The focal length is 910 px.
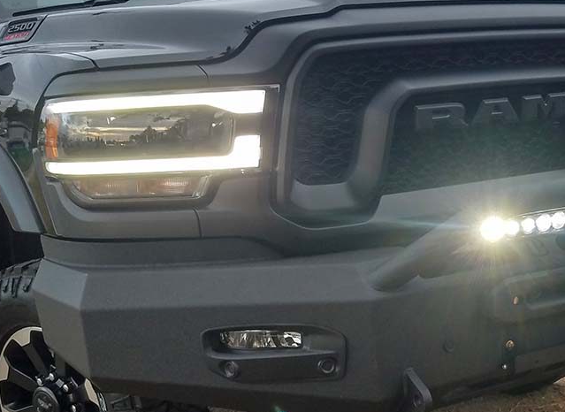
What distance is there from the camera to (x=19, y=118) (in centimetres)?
250

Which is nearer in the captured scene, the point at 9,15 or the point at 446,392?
the point at 446,392

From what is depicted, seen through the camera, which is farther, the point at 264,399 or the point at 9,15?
the point at 9,15

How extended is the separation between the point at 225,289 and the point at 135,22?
79cm

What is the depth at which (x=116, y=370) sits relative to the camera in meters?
2.22

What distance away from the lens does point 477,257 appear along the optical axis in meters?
2.20

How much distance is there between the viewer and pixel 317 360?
2.13m

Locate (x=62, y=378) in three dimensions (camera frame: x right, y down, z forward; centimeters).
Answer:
(-64, 50, 265)

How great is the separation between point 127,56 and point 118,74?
0.21 feet

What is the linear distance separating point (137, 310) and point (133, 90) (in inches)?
20.9

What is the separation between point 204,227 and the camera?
2.19 meters

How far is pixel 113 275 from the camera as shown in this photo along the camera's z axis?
2.22m

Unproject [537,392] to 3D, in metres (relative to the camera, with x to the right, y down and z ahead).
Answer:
(1.03, 0.75, 3.65)

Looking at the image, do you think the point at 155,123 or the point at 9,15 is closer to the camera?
the point at 155,123

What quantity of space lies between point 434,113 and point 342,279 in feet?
1.66

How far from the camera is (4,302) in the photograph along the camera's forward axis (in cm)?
263

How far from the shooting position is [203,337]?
2176 mm

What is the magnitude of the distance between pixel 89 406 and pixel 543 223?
1.36m

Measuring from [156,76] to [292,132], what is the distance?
1.16 ft

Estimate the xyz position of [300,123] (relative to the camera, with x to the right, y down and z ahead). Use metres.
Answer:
(0.04, -0.20, 2.21)

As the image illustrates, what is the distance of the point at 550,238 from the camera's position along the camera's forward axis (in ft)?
7.69
